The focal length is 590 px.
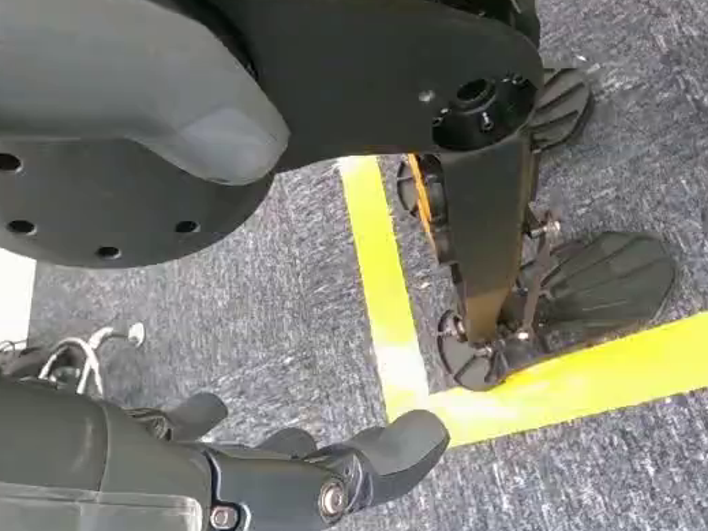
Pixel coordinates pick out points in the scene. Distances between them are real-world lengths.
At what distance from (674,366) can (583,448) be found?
0.125 meters

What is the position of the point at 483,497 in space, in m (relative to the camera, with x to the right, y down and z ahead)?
(0.150, 0.274, 0.708)

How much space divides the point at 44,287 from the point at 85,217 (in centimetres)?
156.5

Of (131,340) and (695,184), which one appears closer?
(695,184)

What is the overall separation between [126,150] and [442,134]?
0.179 meters

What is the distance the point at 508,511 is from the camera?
0.687 m

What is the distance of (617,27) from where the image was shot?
0.757 m

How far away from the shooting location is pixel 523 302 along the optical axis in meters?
0.641

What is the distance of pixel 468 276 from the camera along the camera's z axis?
0.483m

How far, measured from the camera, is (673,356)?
62.5 cm

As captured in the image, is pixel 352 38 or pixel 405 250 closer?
pixel 352 38

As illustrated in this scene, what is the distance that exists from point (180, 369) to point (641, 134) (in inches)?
33.31

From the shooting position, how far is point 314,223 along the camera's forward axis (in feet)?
3.263

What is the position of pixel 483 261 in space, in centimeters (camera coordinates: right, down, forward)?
(9.7, -0.3, 46.6)

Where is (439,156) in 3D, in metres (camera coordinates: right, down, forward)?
(0.047, -0.061, 0.341)

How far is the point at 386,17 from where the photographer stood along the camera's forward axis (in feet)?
0.766

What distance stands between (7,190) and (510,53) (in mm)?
218

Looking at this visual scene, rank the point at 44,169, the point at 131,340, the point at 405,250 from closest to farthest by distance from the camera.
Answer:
1. the point at 44,169
2. the point at 405,250
3. the point at 131,340

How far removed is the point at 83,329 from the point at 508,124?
1.314m

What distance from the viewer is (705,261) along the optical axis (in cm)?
63.1

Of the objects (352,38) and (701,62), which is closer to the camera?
(352,38)

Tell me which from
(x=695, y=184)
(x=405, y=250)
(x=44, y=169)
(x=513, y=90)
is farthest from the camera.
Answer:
(x=405, y=250)

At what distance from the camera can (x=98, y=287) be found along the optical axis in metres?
1.383
